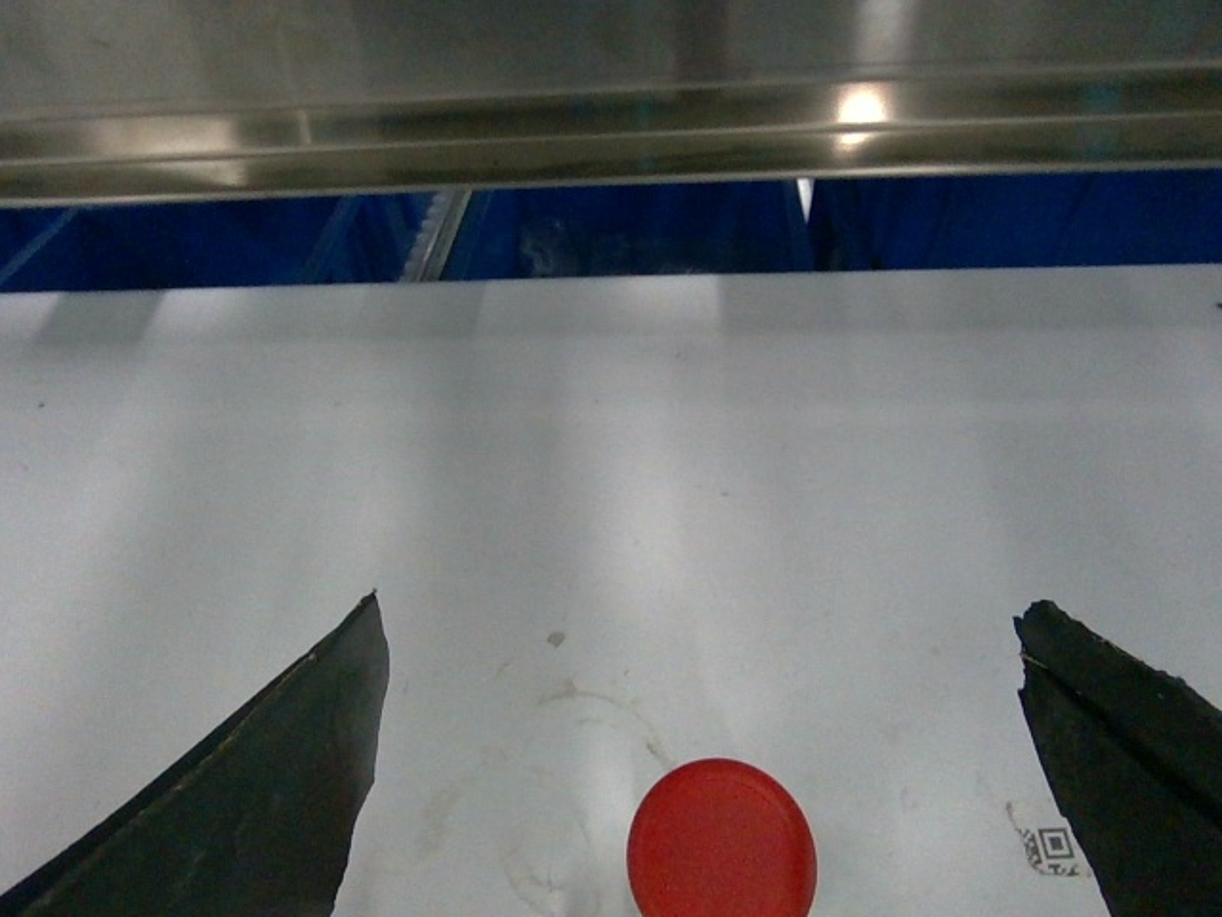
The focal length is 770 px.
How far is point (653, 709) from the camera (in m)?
0.24
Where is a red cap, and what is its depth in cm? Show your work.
Location: (722, 837)
Edges: (629, 837), (812, 837)
Size in the image = 812 - 629 = 183 px
Physical size ≈ 3.6 cm
Distance from the camera = focal length × physical size / size in the image = 770 × 3.6 / 183 = 15.1 cm
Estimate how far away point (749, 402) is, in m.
0.30
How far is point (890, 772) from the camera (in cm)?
22.5
